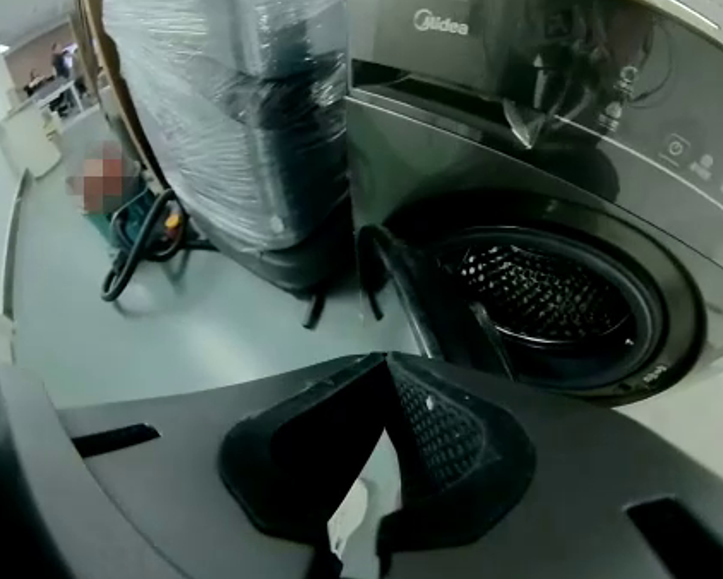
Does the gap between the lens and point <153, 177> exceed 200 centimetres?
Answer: No
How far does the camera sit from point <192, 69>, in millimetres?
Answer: 324 millimetres
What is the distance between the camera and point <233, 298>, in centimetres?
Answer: 88.9 centimetres
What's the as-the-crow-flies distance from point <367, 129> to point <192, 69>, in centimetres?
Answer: 41.0 centimetres
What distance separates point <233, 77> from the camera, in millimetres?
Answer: 339 millimetres
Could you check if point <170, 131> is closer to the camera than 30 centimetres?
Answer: No
